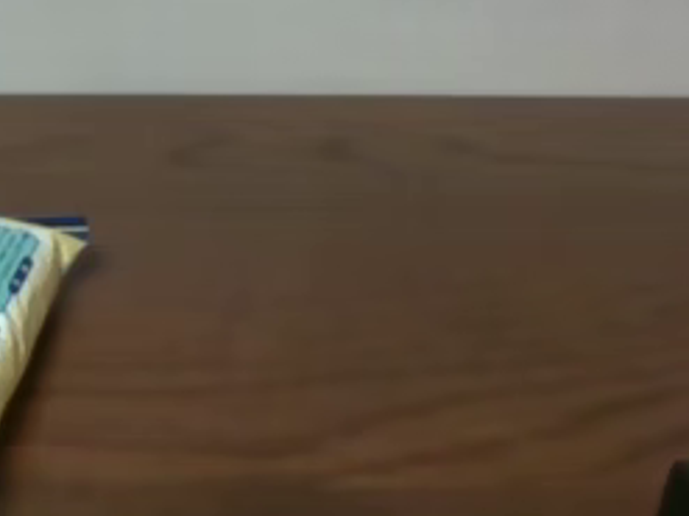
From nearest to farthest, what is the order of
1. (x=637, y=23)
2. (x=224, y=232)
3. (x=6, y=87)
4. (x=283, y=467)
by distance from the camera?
(x=283, y=467), (x=224, y=232), (x=6, y=87), (x=637, y=23)

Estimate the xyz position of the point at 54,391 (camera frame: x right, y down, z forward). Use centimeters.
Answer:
(-11.4, 5.3, 34.4)

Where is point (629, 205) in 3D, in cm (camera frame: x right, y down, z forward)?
(14.7, -2.9, 51.4)

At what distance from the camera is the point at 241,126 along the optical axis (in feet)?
1.84

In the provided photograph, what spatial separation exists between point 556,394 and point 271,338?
0.11 meters

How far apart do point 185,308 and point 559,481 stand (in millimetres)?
167

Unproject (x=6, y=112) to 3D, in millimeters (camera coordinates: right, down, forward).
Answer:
(-218, -94, 556)

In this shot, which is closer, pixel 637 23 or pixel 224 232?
pixel 224 232

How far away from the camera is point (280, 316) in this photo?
1.313 ft

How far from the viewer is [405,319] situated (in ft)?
1.34

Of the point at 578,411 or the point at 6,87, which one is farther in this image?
the point at 6,87

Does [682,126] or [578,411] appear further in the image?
[682,126]

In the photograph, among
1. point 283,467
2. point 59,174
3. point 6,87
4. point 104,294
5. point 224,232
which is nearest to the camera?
point 283,467

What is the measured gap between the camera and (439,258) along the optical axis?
45.3 cm

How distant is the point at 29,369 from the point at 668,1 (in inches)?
18.54

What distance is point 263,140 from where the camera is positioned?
54.7cm

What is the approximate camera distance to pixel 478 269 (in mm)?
449

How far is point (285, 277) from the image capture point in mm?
426

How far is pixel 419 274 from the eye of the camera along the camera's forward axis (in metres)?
0.44

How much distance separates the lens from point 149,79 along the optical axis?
0.59 metres

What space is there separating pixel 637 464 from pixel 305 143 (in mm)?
276

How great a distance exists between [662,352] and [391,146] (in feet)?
0.68

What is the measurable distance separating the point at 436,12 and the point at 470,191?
5.75 inches
